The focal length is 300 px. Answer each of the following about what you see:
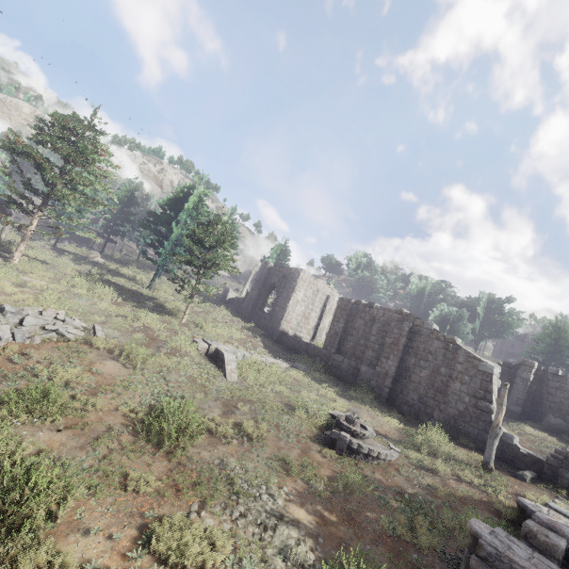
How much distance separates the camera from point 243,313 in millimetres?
30546

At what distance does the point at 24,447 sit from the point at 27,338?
584 cm

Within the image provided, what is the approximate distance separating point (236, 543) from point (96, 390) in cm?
626

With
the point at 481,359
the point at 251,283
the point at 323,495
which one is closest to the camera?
the point at 323,495

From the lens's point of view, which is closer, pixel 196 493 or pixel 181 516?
pixel 181 516

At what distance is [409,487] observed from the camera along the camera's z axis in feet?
32.8

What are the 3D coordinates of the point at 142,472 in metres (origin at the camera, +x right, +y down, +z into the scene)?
(-3.42, 4.56, 7.31)

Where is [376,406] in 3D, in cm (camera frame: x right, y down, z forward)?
(532, 709, 1724)

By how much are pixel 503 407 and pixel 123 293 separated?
76.2 feet

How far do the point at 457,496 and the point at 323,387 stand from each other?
898cm

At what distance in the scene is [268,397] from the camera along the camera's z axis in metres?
14.2

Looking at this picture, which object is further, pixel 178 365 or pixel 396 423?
pixel 396 423

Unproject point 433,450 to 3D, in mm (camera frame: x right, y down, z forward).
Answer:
(6482, 7241, 12871)

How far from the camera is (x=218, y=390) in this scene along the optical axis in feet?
43.4

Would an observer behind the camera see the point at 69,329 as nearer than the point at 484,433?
Yes

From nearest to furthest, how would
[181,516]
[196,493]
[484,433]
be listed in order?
[181,516], [196,493], [484,433]

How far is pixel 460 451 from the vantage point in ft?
45.0

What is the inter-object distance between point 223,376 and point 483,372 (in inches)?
527

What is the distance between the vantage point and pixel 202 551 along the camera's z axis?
18.8 ft

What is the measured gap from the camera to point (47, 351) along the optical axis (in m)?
10.6

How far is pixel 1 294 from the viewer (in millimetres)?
13519

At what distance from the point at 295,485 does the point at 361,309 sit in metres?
15.4

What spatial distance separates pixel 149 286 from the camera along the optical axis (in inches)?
1063
